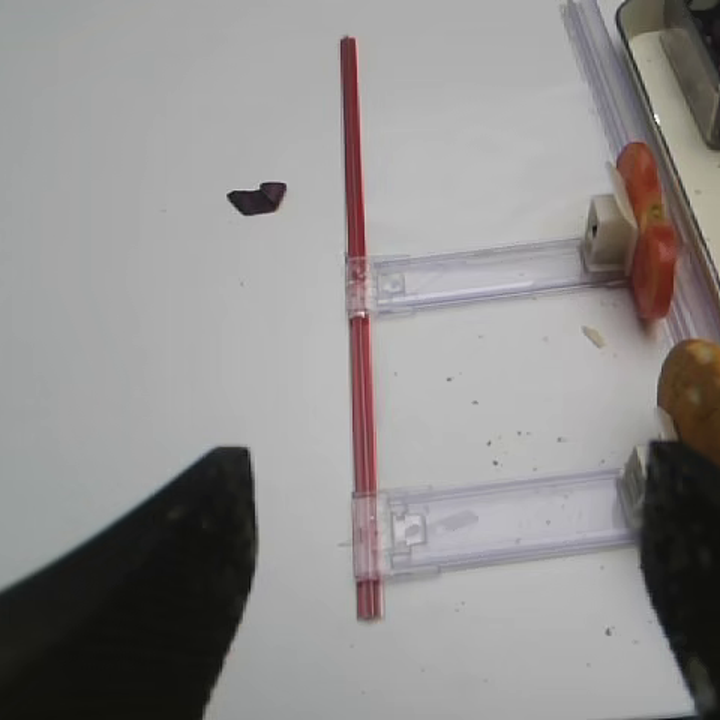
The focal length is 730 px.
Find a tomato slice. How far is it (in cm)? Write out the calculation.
Pixel: (654, 261)
Edge pixels: (649, 319), (656, 226)
Size in pixels = √((656 − 649)² + (319 − 226)²) = 93 px
Actual size ≈ 4.6 cm
Depth = focal length × actual size / size in pixels = 730 × 4.6 / 93 = 36.1 cm
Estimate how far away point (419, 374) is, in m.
0.378
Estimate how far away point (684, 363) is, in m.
0.292
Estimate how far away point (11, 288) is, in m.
0.428
